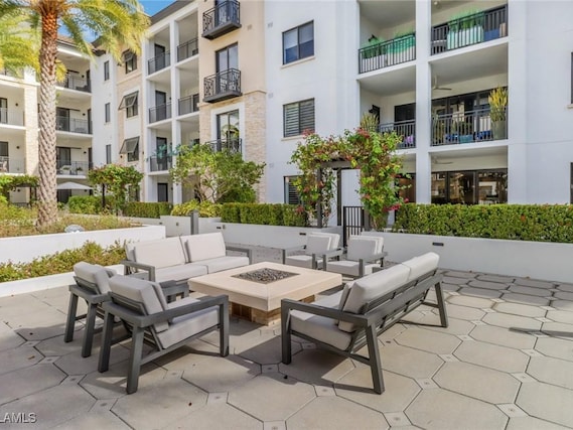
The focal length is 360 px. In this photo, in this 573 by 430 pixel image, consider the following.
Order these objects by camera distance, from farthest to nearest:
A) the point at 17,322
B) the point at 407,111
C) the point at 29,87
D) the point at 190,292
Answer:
the point at 29,87
the point at 407,111
the point at 190,292
the point at 17,322

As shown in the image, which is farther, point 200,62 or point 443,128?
point 200,62

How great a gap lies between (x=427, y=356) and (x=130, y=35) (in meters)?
14.0

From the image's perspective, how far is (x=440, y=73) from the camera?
13880mm

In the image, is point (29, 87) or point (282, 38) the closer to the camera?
point (282, 38)

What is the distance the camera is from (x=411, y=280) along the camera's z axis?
4357mm

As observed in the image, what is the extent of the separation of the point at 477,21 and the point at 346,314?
43.3 feet

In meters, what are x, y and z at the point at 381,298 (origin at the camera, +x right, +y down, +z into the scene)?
(0.99, 0.88, 3.77)

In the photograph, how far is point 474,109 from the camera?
1413 cm

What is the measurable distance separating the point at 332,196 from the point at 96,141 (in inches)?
934

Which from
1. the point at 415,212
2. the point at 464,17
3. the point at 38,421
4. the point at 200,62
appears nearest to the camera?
the point at 38,421

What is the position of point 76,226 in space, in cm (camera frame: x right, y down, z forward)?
(-555, 29, 953)

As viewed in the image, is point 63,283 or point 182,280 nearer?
point 182,280

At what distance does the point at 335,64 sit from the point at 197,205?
8.56m

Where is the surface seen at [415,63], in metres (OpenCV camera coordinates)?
(4.76, -5.58, 13.26)

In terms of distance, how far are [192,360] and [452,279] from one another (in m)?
6.00

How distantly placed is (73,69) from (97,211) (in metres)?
15.5

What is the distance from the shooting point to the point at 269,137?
17.0m

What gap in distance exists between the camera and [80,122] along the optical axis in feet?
96.3

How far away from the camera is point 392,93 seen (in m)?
16.3

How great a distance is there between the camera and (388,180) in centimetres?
1012

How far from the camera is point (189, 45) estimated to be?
73.1 ft

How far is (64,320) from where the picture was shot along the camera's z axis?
5.57m
